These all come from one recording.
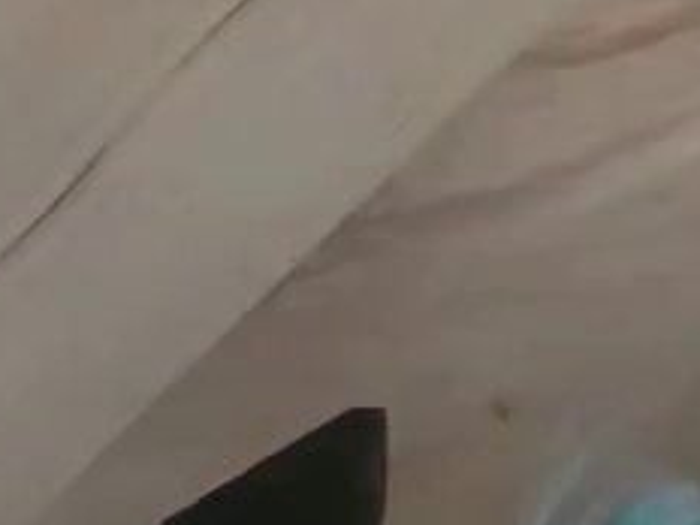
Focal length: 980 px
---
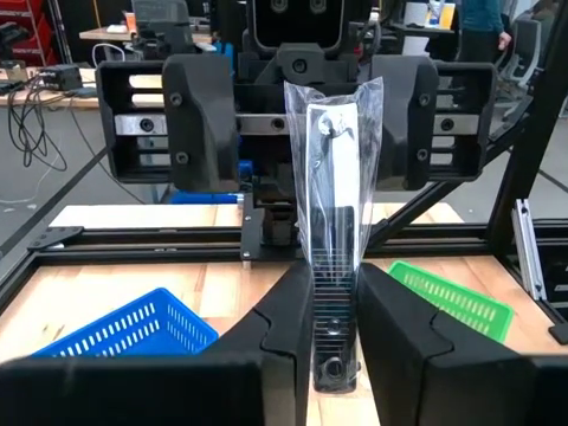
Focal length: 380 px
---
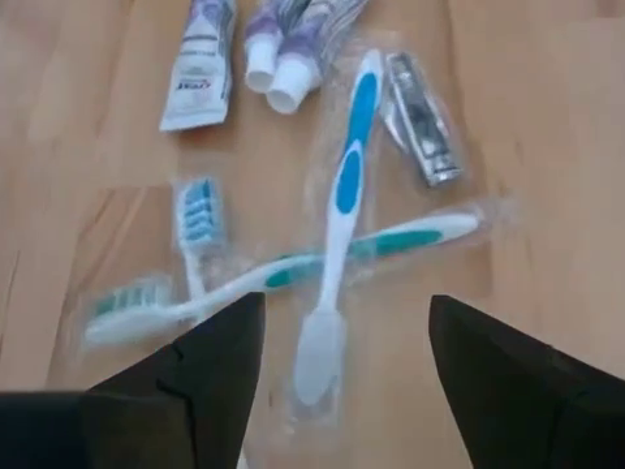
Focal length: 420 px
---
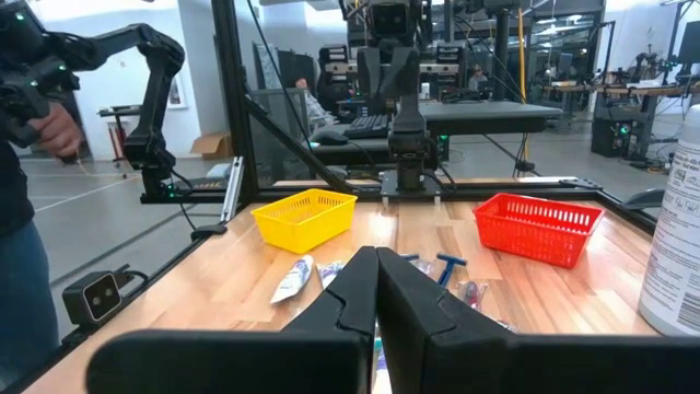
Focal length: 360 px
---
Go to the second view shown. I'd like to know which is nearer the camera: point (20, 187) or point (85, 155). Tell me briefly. I'd say point (20, 187).
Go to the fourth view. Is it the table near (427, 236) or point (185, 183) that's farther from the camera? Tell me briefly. Point (185, 183) is the more distant one.
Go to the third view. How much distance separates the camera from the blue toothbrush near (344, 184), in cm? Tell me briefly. I'd say 17.4 cm.
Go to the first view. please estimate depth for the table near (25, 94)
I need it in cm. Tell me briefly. That's 12.9 cm.
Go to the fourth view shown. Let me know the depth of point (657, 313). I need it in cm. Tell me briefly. Somewhere near 34.2 cm.
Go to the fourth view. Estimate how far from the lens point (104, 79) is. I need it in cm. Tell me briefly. Point (104, 79) sits about 445.7 cm away.
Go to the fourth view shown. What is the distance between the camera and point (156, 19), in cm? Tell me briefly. It's 438.6 cm away.
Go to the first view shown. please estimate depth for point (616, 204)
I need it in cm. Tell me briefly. 12.3 cm from the camera.
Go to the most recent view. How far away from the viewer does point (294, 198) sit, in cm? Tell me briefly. About 65.5 cm.
